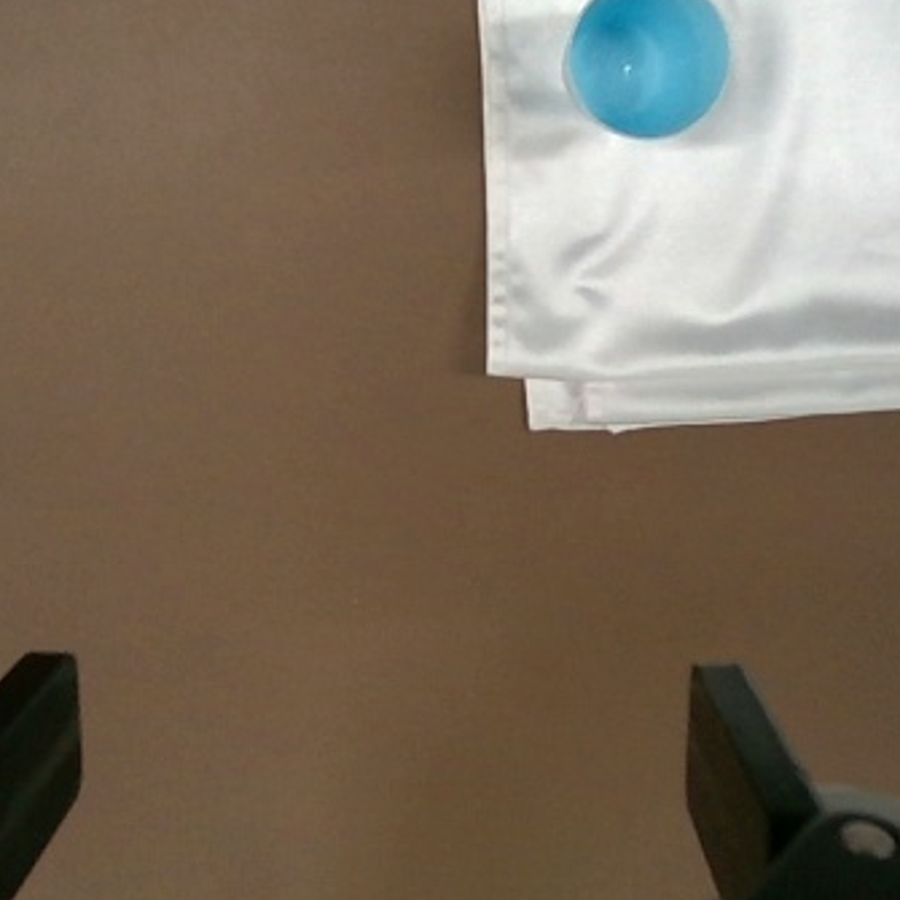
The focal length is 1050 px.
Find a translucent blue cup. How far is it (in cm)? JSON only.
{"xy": [648, 49], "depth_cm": 46.5}
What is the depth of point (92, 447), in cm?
60.5
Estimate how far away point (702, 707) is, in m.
0.142
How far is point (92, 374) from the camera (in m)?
0.598
